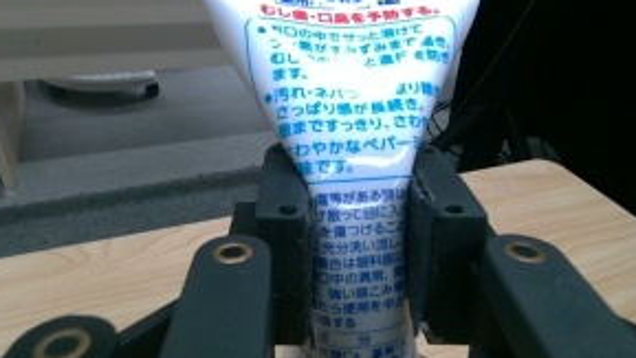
(1) If I drew a straight line from the spot at (25, 271) to the spot at (359, 306), how long would it be? Measure in centimetres.
Solution: 34 centimeters
(2) If I drew a straight line from the spot at (487, 304) to the white tube near (342, 97), how long would it be? Measure in centimetres.
Solution: 4 centimeters
(3) If I drew a straight line from the spot at (45, 233) to the spot at (351, 339), how long would it be? Measure in centimetres.
Solution: 133 centimeters
(4) If I drew a straight line from the spot at (91, 58) to the spot at (240, 93), how long would it be? Measure in centimetres.
Solution: 80 centimeters
(5) Who's closer to the camera, the spot at (487, 304) or the spot at (25, 271)?
Solution: the spot at (487, 304)
